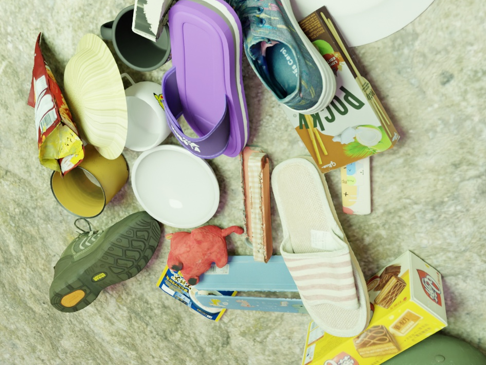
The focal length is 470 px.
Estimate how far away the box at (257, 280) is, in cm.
79.3
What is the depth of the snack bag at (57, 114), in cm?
72.0
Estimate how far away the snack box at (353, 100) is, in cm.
59.6
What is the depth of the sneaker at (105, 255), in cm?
87.4
